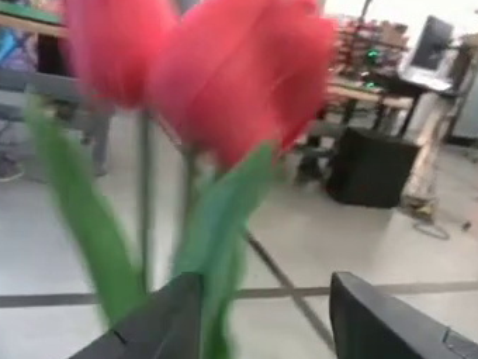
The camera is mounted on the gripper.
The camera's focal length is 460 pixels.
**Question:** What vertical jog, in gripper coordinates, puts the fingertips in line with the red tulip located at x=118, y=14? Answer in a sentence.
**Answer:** The gripper's vertical error to the red tulip located at x=118, y=14, expressed in its own frame, is 6 centimetres up.

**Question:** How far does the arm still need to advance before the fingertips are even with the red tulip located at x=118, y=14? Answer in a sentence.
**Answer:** The remaining forward travel before the fingers are even with the red tulip located at x=118, y=14 is 2 centimetres.

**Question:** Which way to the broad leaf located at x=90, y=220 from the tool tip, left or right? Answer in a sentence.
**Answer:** To bring the tool in line with the broad leaf located at x=90, y=220, nudge it left.

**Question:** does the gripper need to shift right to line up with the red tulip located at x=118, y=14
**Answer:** no

